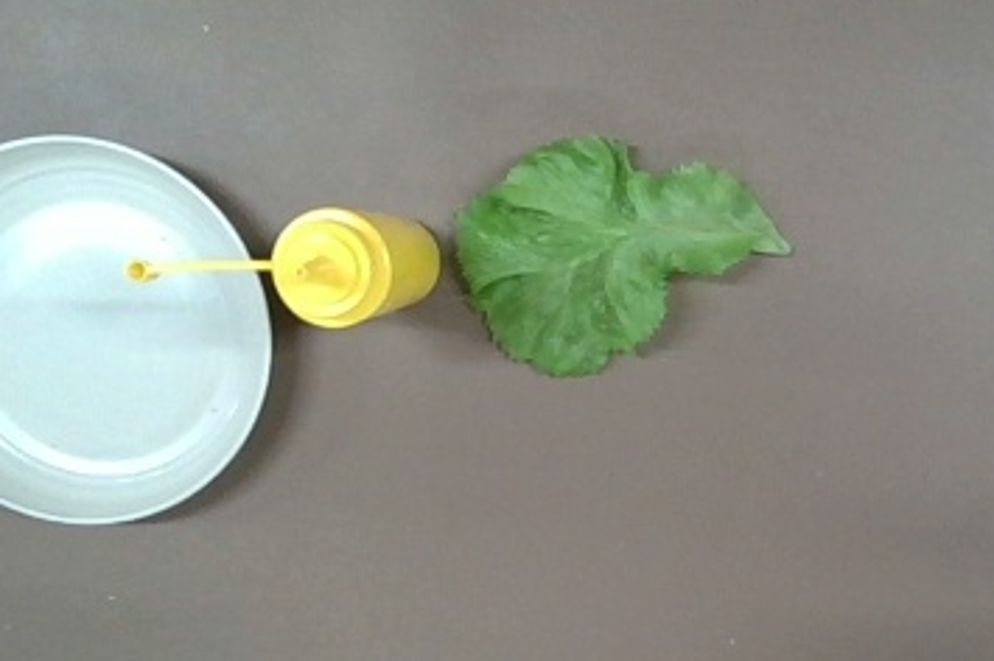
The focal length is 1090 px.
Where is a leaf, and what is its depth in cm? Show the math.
Position in the image: (572, 247)
Opposite edges: (481, 313), (715, 169)
Size in pixels = √((715 - 481)² + (313 - 169)²) = 275 px
Physical size ≈ 14.2 cm
Distance from the camera = focal length × physical size / size in pixels = 1090 × 14.2 / 275 = 56.3 cm
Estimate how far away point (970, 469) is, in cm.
59.6
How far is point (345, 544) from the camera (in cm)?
59.4
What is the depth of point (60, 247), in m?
0.56
